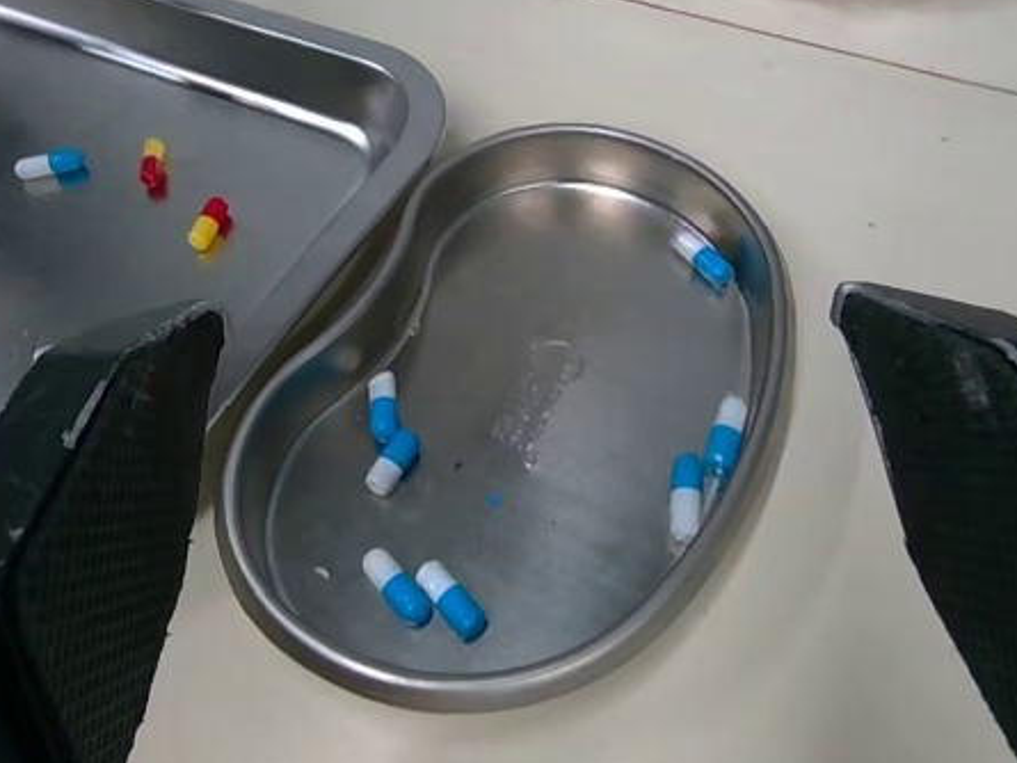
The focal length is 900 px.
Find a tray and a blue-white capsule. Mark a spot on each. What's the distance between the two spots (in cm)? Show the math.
Tray: pixel (563, 359), depth ≈ 24.7 cm
Blue-white capsule: pixel (689, 241), depth ≈ 26.5 cm
Difference across the image ≈ 5.2 cm
Depth difference = 26.5 - 24.7 = 1.8 cm
Straight-line distance = √(difference across the image² + depth difference²) = √(5.2² + 1.8²) = 5.5 cm
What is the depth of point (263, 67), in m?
0.333
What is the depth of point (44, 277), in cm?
28.6
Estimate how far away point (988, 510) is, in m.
0.075
